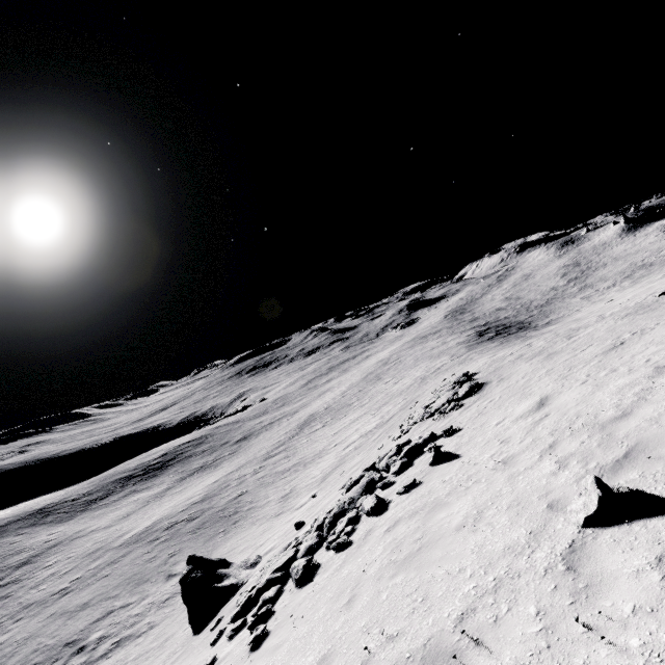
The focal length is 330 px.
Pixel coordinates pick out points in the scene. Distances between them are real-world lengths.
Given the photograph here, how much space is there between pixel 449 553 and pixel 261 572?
34.0 feet

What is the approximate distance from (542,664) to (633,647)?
2.73 ft

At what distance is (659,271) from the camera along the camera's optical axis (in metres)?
43.5

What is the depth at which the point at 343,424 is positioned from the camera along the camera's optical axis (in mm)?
37031

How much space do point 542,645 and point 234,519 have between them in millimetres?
25707

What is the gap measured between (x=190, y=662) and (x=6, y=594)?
31.3 meters

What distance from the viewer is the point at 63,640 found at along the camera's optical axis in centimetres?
1852

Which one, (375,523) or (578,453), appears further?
(375,523)

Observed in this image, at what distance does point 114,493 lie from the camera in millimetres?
51625

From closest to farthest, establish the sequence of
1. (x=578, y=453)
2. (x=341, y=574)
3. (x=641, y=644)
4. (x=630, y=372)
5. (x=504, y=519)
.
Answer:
(x=641, y=644) < (x=504, y=519) < (x=578, y=453) < (x=341, y=574) < (x=630, y=372)

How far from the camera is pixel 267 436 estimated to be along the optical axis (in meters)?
52.0

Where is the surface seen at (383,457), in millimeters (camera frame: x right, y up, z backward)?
(2475, -6025, -16000)

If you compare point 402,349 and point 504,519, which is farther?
point 402,349

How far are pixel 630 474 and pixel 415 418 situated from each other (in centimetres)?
1581

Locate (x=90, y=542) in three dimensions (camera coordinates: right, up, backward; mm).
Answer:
(-23977, -20883, -33000)

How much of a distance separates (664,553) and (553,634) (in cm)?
152

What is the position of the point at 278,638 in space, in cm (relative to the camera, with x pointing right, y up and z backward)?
(-117, -671, -729)

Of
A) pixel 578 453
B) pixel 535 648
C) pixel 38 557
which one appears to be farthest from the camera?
pixel 38 557

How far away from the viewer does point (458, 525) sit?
22.0 feet

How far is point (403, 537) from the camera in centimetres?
762

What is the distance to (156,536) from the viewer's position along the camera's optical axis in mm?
26922

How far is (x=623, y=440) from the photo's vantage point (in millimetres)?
6090

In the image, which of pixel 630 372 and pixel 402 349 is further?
pixel 402 349
